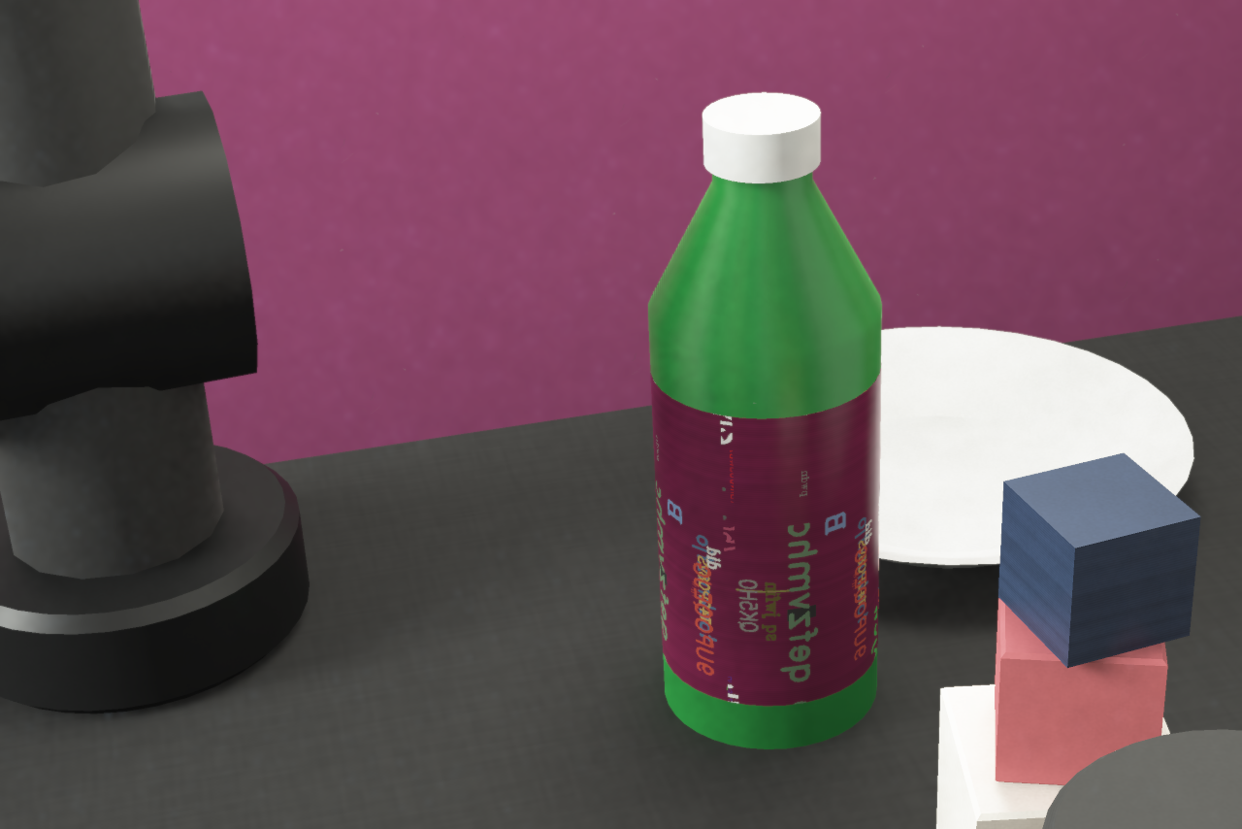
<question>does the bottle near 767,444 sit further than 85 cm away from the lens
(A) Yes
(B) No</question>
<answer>(B)</answer>
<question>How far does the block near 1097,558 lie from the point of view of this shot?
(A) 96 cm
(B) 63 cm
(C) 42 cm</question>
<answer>(C)</answer>
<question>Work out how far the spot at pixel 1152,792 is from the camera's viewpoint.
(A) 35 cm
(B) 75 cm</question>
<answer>(A)</answer>
